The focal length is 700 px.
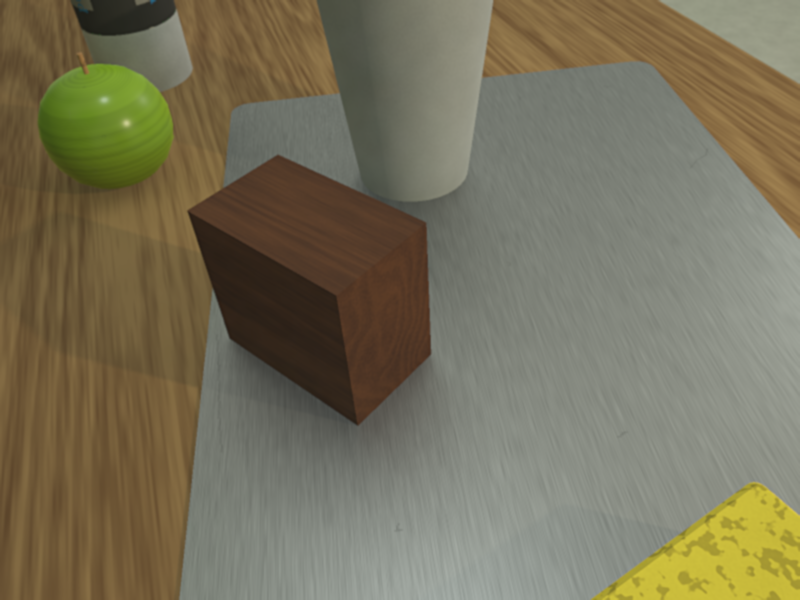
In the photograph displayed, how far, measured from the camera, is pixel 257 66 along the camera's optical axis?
47.4cm

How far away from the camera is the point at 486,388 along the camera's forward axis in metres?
0.27

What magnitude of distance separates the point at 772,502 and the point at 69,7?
60.7cm

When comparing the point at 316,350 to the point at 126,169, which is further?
the point at 126,169

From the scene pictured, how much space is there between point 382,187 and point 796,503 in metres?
0.22

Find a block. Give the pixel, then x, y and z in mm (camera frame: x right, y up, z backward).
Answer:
[319,282], at (-25, 5, -215)

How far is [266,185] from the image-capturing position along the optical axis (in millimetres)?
254

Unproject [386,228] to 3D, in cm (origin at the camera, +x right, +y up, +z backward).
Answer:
(-0.4, 2.4, -23.2)

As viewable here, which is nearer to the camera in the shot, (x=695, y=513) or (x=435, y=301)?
(x=695, y=513)

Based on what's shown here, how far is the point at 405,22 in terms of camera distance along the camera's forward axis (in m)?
0.28

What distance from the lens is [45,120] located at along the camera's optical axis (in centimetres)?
34.0

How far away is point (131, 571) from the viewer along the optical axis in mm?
222

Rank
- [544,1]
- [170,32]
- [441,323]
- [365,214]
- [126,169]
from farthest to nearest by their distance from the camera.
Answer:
[544,1] → [170,32] → [126,169] → [441,323] → [365,214]

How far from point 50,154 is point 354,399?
0.22 meters

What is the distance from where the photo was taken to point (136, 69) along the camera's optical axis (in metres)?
0.44

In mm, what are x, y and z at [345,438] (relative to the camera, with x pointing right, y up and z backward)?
(-20, -50, -252)

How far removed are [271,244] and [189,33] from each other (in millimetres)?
360

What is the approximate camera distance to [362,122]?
32.6cm
